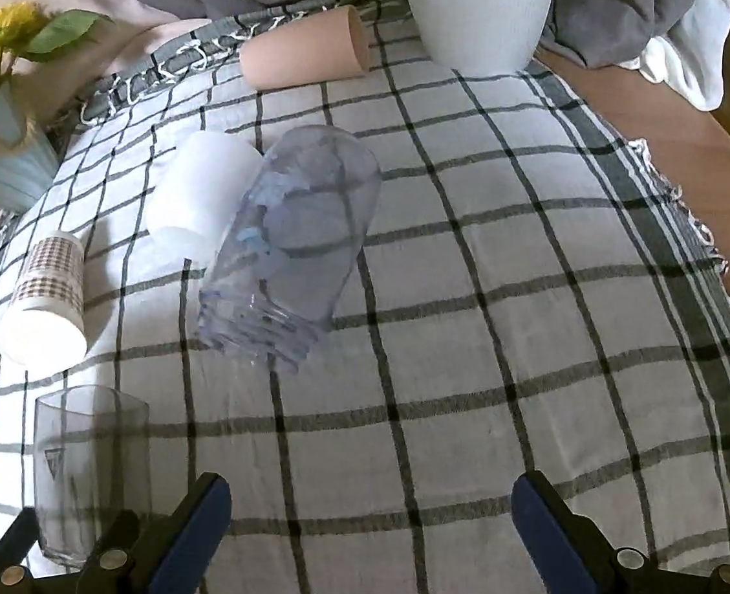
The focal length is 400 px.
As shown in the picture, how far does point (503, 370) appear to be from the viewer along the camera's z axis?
189 millimetres

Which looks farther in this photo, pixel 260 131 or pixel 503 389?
pixel 260 131

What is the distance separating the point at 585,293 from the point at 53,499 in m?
0.376

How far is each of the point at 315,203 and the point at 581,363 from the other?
155 millimetres

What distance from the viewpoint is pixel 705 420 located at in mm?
154

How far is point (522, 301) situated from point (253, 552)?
19.4cm

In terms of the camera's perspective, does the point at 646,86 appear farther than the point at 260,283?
Yes

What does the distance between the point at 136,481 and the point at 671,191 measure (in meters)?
0.416

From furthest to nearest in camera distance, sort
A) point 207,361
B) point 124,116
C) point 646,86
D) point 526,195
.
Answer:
point 124,116, point 646,86, point 526,195, point 207,361

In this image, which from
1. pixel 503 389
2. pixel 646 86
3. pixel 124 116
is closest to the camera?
pixel 503 389

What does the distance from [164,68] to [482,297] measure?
48.3cm

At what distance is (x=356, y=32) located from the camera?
0.313 meters

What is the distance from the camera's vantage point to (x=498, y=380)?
187 millimetres

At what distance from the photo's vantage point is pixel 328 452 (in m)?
0.183

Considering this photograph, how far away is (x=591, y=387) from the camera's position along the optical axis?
0.177 m

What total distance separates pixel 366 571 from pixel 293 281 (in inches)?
5.38

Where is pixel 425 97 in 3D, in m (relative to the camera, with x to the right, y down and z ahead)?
(0.050, -0.172, 0.307)

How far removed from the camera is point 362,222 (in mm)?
203

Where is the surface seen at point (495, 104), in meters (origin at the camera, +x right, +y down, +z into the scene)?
(0.105, -0.164, 0.292)

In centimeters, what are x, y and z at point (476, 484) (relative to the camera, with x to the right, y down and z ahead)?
(5.3, 8.5, 16.5)

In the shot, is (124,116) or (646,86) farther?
(124,116)

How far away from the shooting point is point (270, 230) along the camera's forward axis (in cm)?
17.0

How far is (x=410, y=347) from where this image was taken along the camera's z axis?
20.3cm
